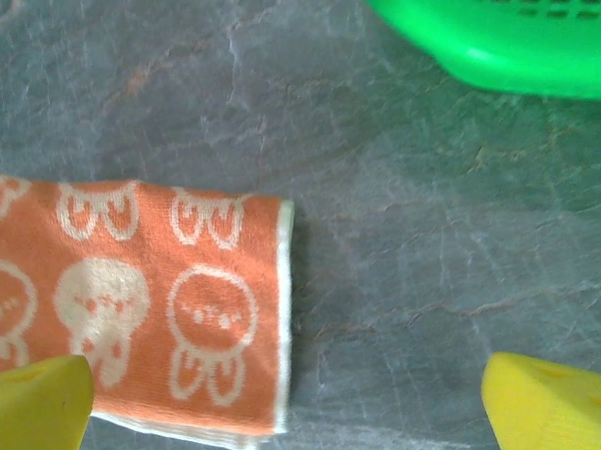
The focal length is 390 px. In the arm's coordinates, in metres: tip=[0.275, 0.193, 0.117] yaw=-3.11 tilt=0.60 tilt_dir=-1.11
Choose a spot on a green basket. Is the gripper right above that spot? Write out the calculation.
Green basket: pixel (524, 42)
Spot straight below the gripper: (344, 314)
Gap right in the image ~ 0.058 m
Gap up in the image ~ 0.079 m
Image right, in the arm's axes = (cos(yaw), sin(yaw)) = (cos(-3.11), sin(-3.11)) = (-1.000, -0.032)
Image up, in the arm's axes = (-sin(yaw), cos(yaw)) = (0.032, -1.000)
Move = gap right * image right + gap up * image up = 0.058 * (-1.000, -0.032) + 0.079 * (0.032, -1.000) = (-0.055, -0.081) m
Goal = tip + move = (0.275, 0.193) + (-0.055, -0.081) = (0.220, 0.112) m
Distance to move = sqrt((-0.055)**2 + (-0.081)**2) = 0.098 m
Lined up (within 0.02 m)? 0.098 >= 0.02, so no
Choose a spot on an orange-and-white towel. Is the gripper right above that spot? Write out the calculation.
Orange-and-white towel: pixel (160, 283)
Spot straight below the gripper: (344, 314)
Gap right in the image ~ -0.091 m
Gap up in the image ~ 0.015 m
Image right, in the arm's axes = (cos(yaw), sin(yaw)) = (cos(-3.11), sin(-3.11)) = (-1.000, -0.032)
Image up, in the arm's axes = (-sin(yaw), cos(yaw)) = (0.032, -1.000)
Move = gap right * image right + gap up * image up = -0.091 * (-1.000, -0.032) + 0.015 * (0.032, -1.000) = (0.091, -0.012) m
Goal = tip + move = (0.275, 0.193) + (0.091, -0.012) = (0.366, 0.181) m
Distance to move = sqrt(0.091**2 + (-0.012)**2) = 0.092 m
Lined up (within 0.02 m)? 0.092 >= 0.02, so no
